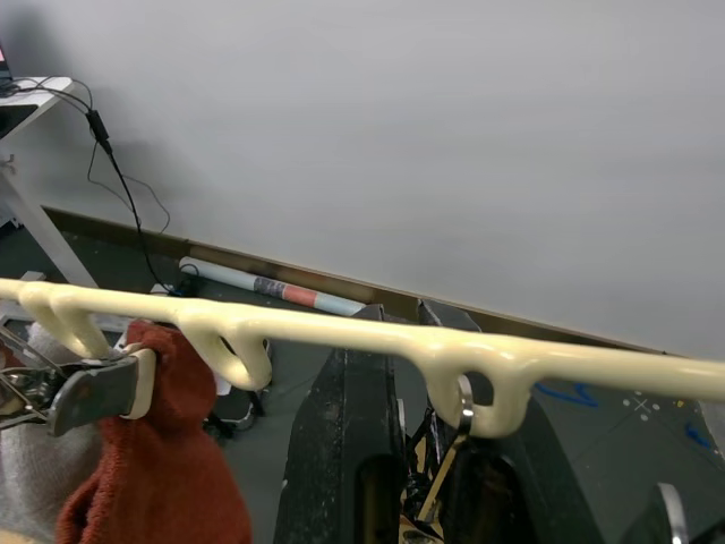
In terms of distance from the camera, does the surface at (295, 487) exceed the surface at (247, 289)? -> no
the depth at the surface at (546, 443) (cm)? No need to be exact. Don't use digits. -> seven centimetres
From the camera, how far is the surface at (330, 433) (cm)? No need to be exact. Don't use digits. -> six centimetres
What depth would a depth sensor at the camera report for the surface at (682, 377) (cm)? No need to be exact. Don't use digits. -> six centimetres
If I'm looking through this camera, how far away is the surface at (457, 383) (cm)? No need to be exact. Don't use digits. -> seven centimetres
